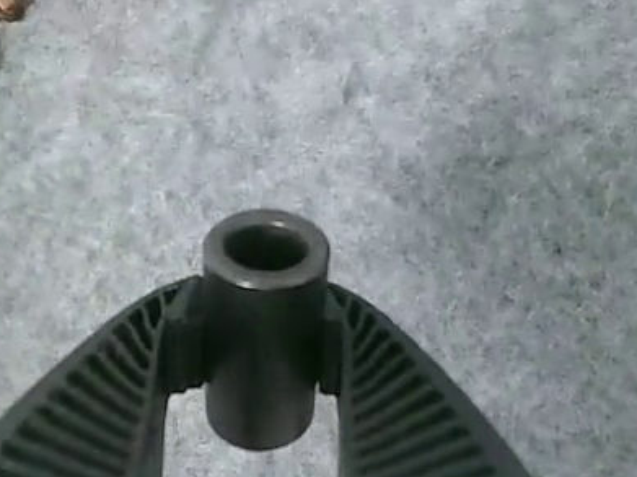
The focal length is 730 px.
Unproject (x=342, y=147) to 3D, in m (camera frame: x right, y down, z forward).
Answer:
(0.008, -0.030, 0.236)

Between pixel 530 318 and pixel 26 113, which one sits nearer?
pixel 530 318

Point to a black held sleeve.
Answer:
[264, 279]

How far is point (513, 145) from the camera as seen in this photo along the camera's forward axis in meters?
0.222

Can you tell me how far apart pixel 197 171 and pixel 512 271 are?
0.107 m

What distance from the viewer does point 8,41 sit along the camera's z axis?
11.21 inches

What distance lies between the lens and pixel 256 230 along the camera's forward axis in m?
0.122

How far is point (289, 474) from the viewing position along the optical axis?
21.7 centimetres

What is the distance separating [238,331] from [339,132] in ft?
0.439

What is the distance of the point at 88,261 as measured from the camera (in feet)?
0.822

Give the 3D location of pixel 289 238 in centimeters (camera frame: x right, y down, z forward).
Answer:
(-0.5, 0.0, 12.1)

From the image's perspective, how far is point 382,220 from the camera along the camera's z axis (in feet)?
0.745

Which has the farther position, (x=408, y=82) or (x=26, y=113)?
(x=26, y=113)

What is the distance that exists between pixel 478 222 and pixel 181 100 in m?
0.112

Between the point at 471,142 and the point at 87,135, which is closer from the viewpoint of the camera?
the point at 471,142

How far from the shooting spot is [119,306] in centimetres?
24.3

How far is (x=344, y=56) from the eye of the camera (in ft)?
0.799

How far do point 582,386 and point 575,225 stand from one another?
0.146 feet
